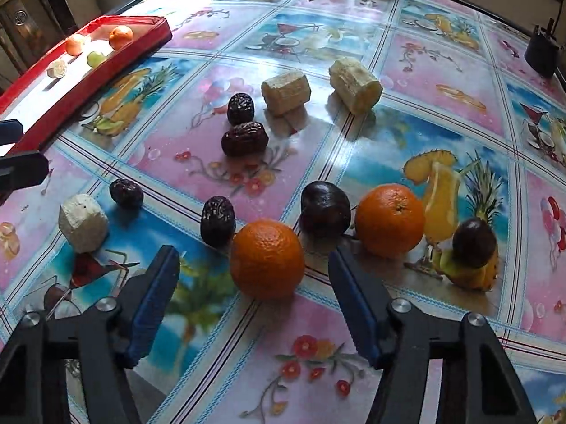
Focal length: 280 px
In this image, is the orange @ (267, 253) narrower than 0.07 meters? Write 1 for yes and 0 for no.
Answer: 1
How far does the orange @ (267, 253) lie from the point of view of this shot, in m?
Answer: 0.111 meters.
